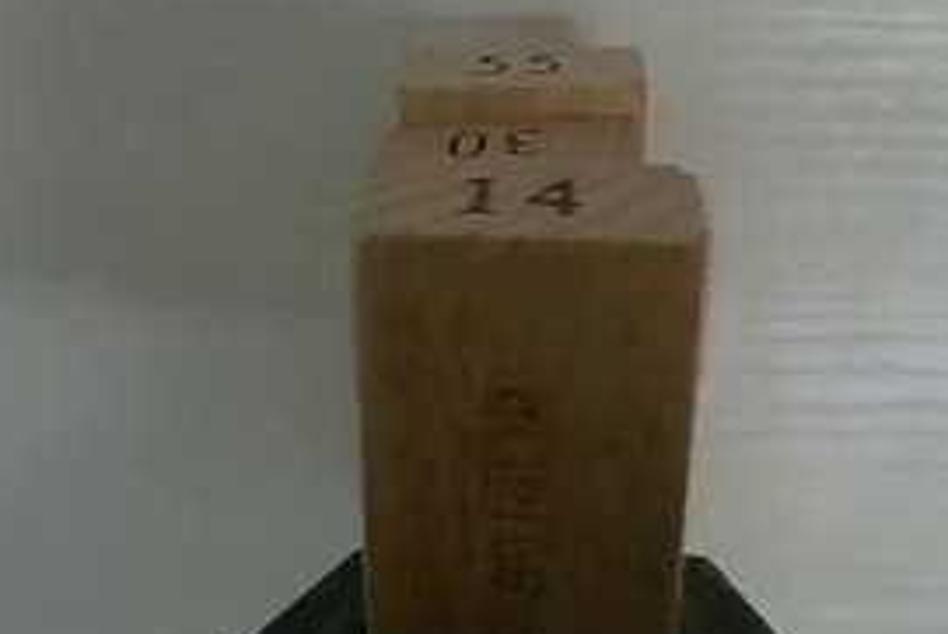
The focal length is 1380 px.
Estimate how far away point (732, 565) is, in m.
0.193
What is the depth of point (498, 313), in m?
0.096
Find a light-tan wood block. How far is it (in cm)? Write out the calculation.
Pixel: (498, 85)
Endpoints: (404, 80), (645, 94)
Apparent size = sqrt((645 - 404)^2 + (94 - 80)^2) = 241 px
Real size: about 2.3 cm
Depth = focal length * real size / apparent size = 1380 * 2.3 / 241 = 13.2 cm
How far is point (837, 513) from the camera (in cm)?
18.8
